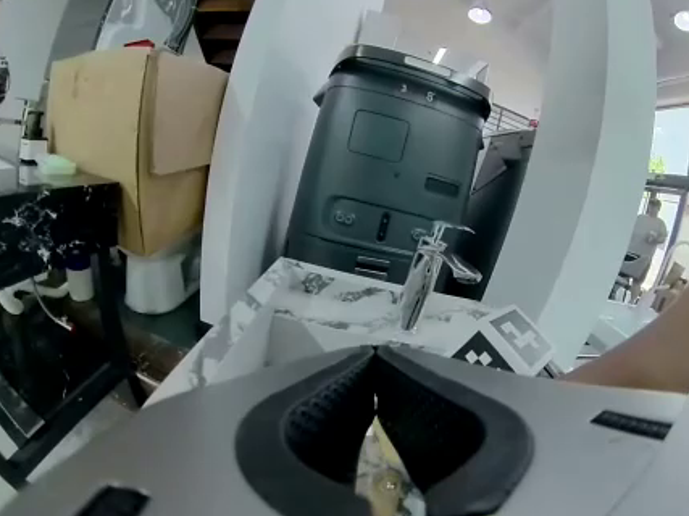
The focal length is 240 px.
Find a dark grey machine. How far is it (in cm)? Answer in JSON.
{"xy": [396, 145], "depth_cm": 66.6}
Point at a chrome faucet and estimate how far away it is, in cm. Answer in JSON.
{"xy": [431, 253], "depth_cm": 33.2}
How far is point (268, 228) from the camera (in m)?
0.914
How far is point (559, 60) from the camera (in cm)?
50.5
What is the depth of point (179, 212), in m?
0.542
